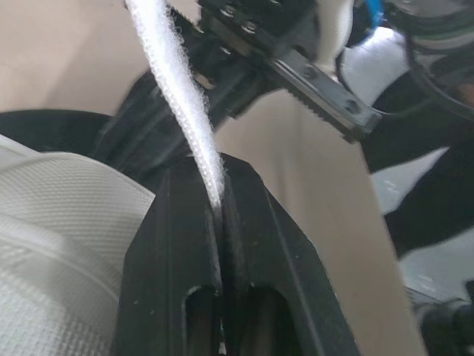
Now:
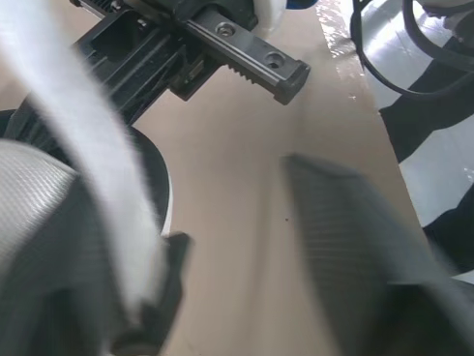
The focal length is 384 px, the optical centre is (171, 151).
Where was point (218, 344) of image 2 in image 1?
hidden
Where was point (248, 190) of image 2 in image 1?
hidden
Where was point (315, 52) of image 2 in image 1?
hidden
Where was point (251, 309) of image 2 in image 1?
hidden
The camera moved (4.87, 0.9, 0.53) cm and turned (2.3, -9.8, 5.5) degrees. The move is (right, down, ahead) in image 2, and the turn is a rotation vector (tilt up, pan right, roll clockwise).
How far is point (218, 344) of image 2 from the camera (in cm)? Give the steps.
Same point in image 1: hidden, so can't triangulate
Estimated depth ≈ 17.1 cm
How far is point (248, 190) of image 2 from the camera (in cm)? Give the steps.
Same point in image 1: hidden, so can't triangulate
Estimated depth ≈ 21.1 cm
